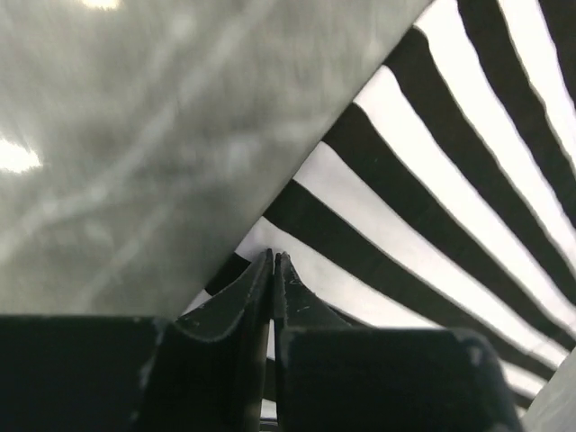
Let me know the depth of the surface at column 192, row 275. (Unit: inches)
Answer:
Roughly 5.5 inches
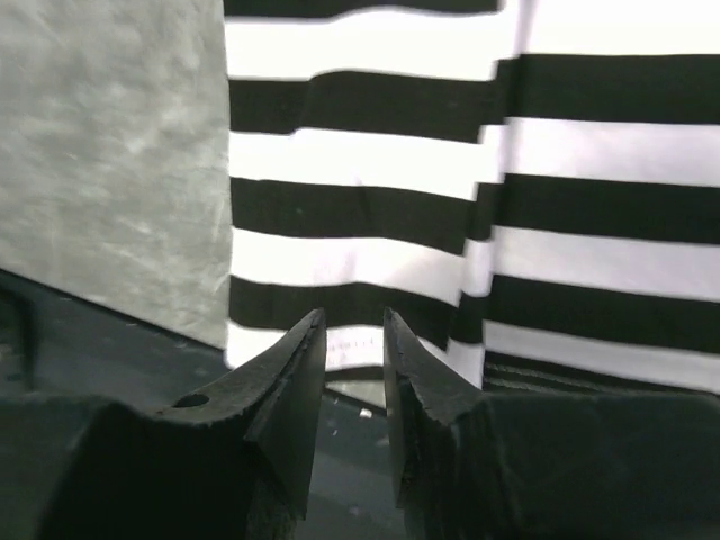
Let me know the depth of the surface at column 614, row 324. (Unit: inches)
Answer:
Roughly 6.4 inches
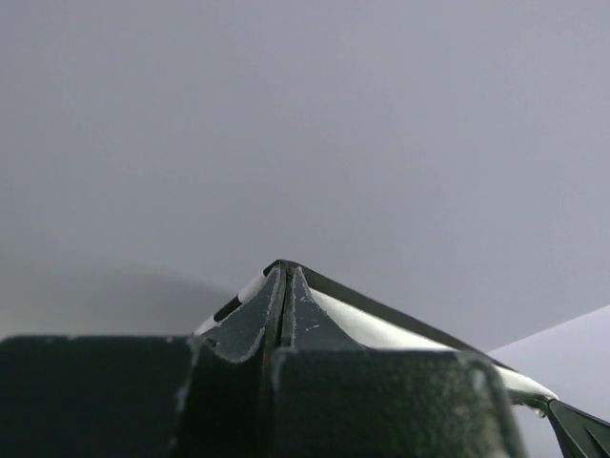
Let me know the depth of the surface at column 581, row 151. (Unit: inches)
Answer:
Roughly 13.9 inches
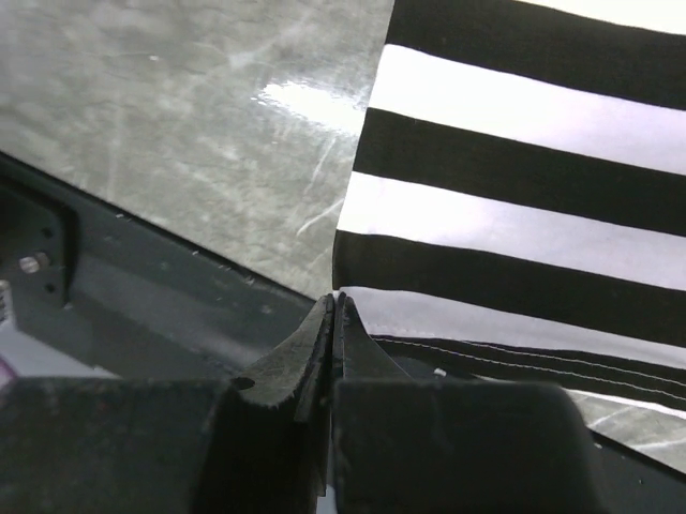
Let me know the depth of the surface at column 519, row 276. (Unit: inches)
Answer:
Roughly 6.7 inches
